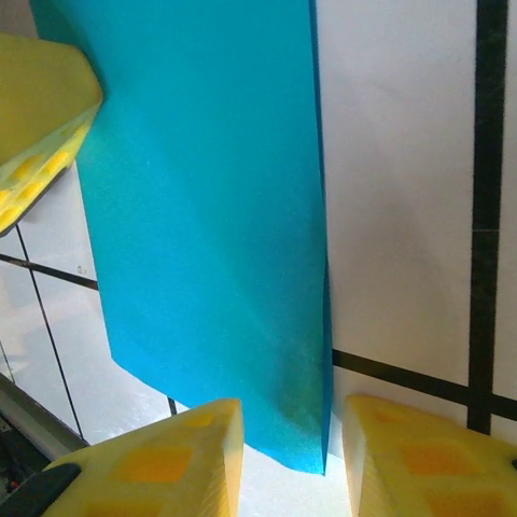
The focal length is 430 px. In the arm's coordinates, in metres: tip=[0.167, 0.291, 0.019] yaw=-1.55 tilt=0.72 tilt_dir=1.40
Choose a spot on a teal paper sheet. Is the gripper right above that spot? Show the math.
Teal paper sheet: at (200, 171)
Going straight down, the gripper lands at: (314, 401)
Gap right in the picture: about -0.032 m
Gap up in the picture: about 0.051 m
Picture right, in the arm's axes = (cos(yaw), sin(yaw)) = (cos(-1.55), sin(-1.55)) = (0.021, -1.000)
Picture up, in the arm's axes = (-sin(yaw), cos(yaw)) = (1.000, 0.021)
Move = gap right * picture right + gap up * picture up = -0.032 * (0.021, -1.000) + 0.051 * (1.000, 0.021) = (0.050, 0.033) m
Goal = tip + move = (0.167, 0.291) + (0.050, 0.033) = (0.217, 0.324) m
Length of the move = sqrt(0.050^2 + 0.033^2) = 0.060 m
Lined up (within 0.02 m)? 0.060 >= 0.02, so no
